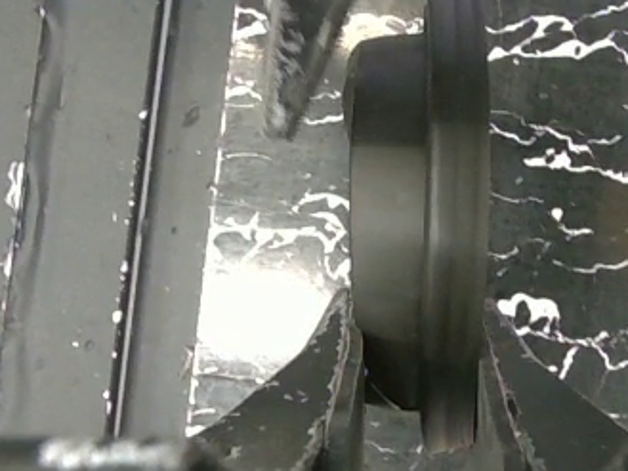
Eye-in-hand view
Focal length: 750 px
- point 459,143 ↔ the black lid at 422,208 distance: 10 mm
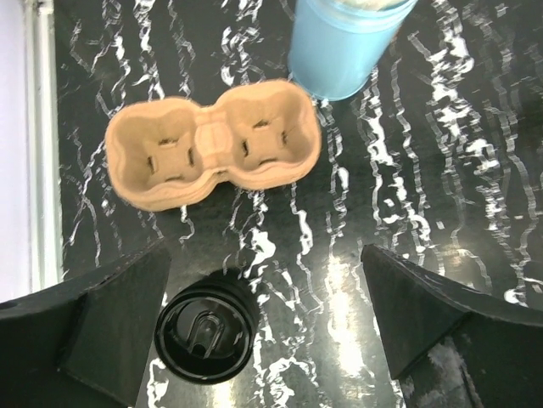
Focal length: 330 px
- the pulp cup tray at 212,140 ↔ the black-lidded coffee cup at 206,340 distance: 193 mm
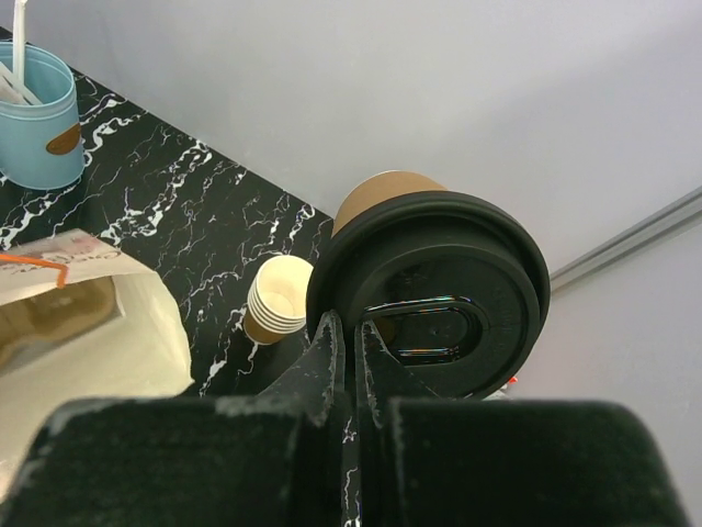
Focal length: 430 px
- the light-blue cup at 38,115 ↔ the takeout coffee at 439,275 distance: 572 mm
